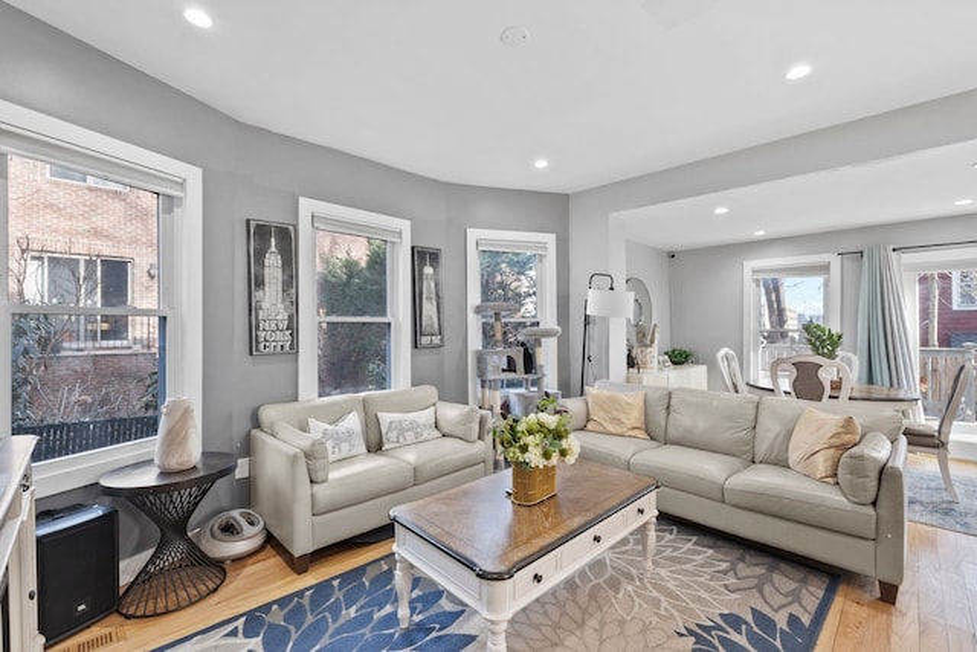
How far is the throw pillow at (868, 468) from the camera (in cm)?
220.3
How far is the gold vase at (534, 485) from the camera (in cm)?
204.7
